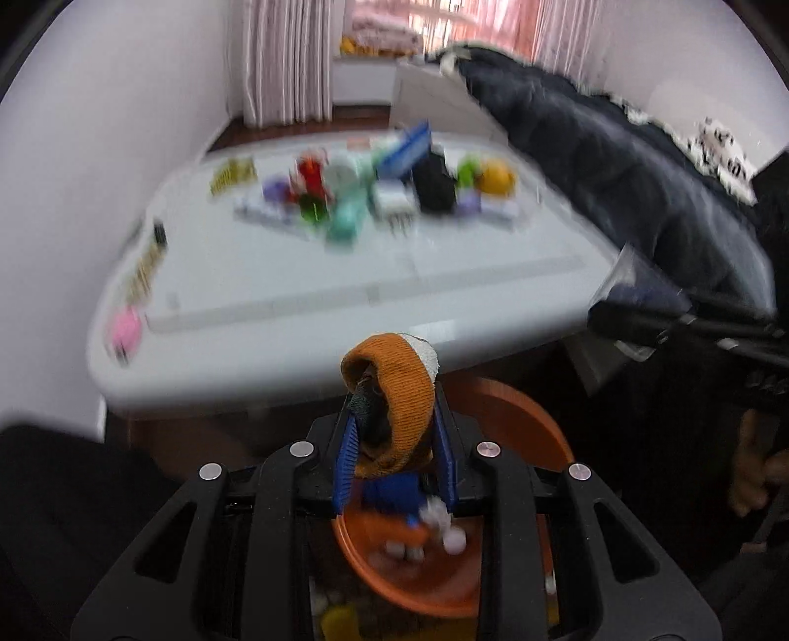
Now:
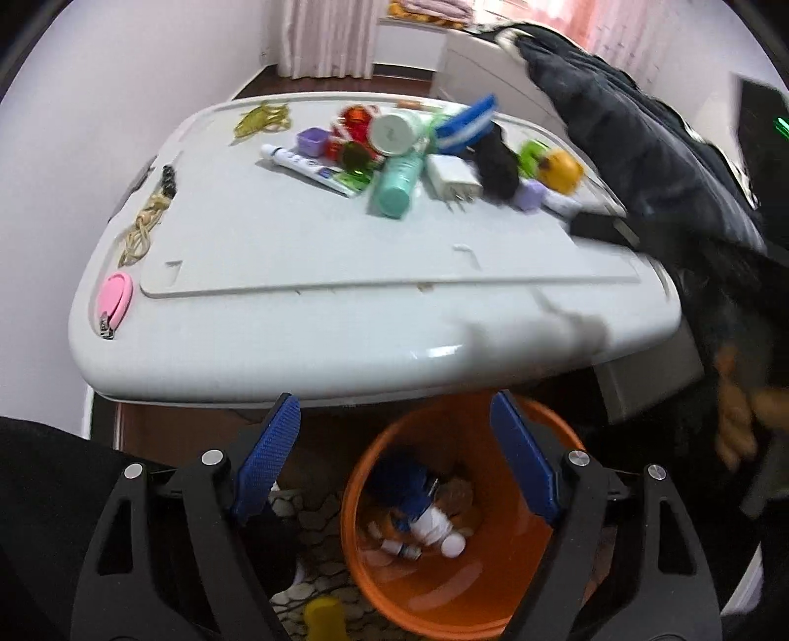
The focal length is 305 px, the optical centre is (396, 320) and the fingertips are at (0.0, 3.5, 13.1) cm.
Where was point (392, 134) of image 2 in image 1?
[340, 175]
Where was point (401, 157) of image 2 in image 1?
[348, 192]
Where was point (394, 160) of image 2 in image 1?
[343, 196]
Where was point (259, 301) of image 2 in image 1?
[243, 323]
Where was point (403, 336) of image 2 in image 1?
[357, 338]
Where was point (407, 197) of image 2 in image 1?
[354, 226]
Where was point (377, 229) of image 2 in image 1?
[333, 255]
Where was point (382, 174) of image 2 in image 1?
[335, 208]
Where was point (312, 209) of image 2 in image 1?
[280, 244]
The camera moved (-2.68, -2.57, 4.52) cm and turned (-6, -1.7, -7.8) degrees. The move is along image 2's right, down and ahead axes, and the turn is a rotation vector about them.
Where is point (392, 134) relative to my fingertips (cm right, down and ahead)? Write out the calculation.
In image 1: (340, 175)
Lens distortion: too large to triangulate
Depth by eye ≈ 25.6 cm
Right of the camera ≈ -0.4 cm
Down from the camera ≈ -18.0 cm
From the fingertips = (right, down, depth) − fingertips = (-0.4, -18.0, 25.6) − (0.0, 3.5, 13.1) = (-0.4, -21.5, 12.5) cm
Between the fingers? no
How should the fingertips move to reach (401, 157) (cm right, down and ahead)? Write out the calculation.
In image 1: (348, 192)
Lens distortion: too large to triangulate
Depth by eye ≈ 26.6 cm
Right of the camera ≈ 0.4 cm
Down from the camera ≈ -15.9 cm
From the fingertips = (right, down, depth) − fingertips = (0.4, -15.9, 26.6) − (0.0, 3.5, 13.1) = (0.4, -19.4, 13.5) cm
Between the fingers? no
